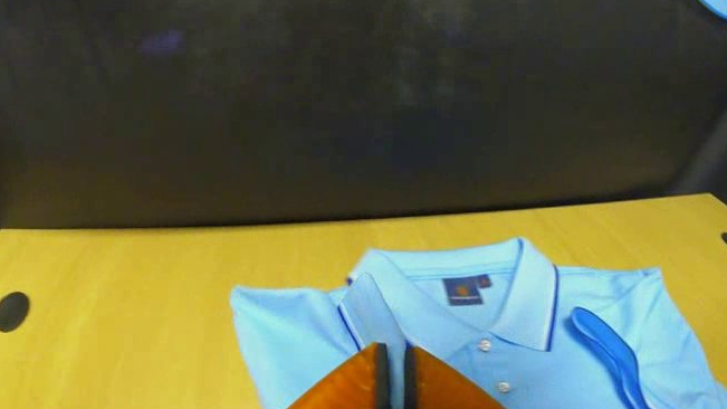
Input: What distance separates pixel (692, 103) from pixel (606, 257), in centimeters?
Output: About 24.9 cm
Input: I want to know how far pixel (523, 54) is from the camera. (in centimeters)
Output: About 24.2 cm
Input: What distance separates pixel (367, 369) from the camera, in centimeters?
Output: About 12.0 cm
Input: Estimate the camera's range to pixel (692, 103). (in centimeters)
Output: About 26.9 cm
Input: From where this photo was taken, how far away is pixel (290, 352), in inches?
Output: About 7.2 in
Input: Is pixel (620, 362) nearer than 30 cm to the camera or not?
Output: Yep
